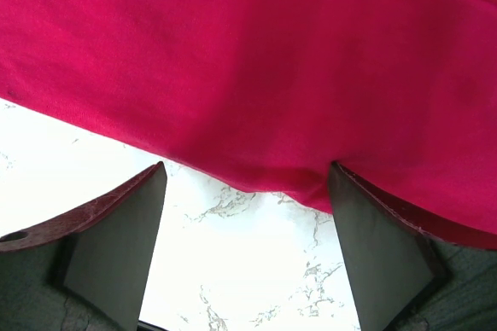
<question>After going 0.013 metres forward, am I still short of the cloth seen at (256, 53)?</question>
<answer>Yes.</answer>
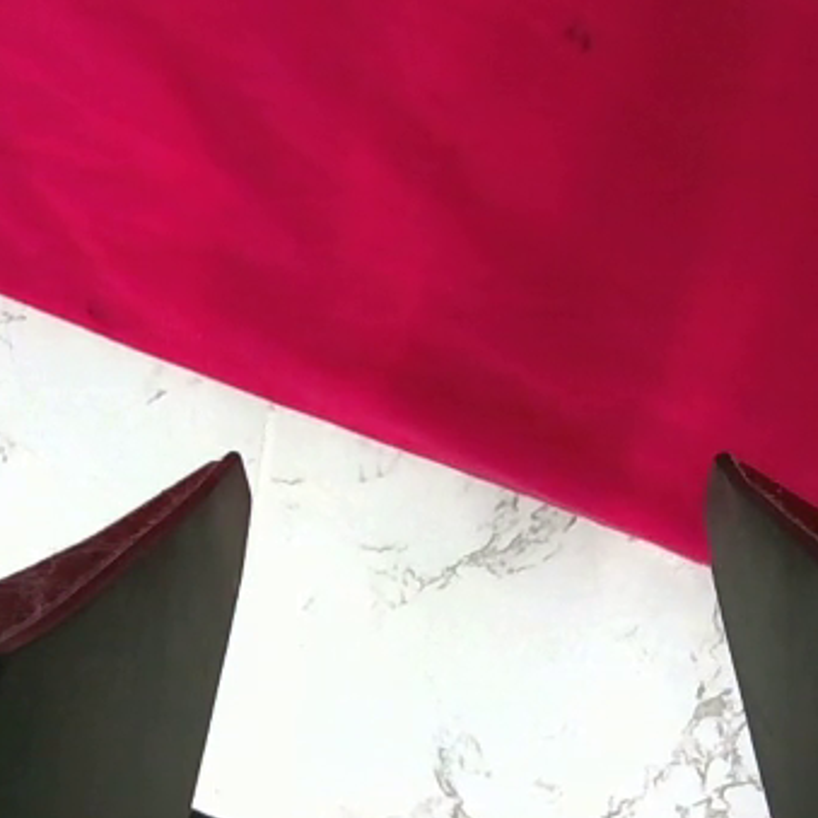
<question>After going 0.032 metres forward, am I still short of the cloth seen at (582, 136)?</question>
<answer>Yes.</answer>
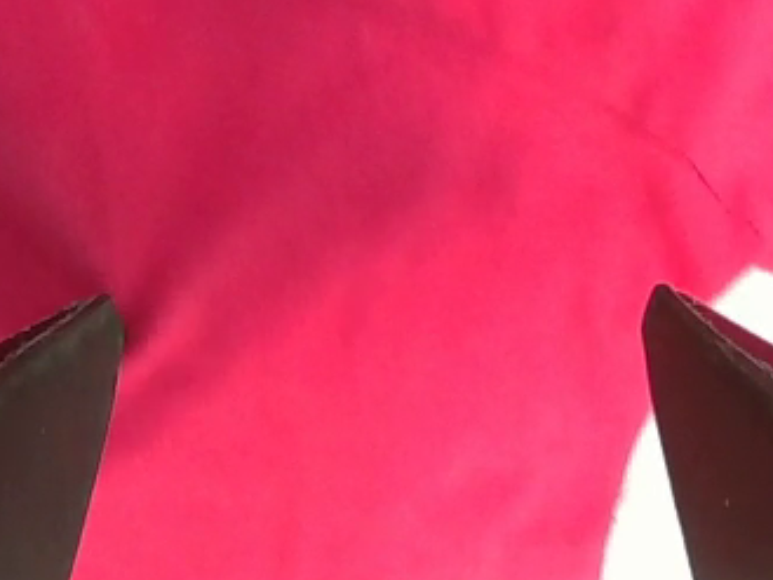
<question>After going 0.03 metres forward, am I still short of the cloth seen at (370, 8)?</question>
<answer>Yes.</answer>
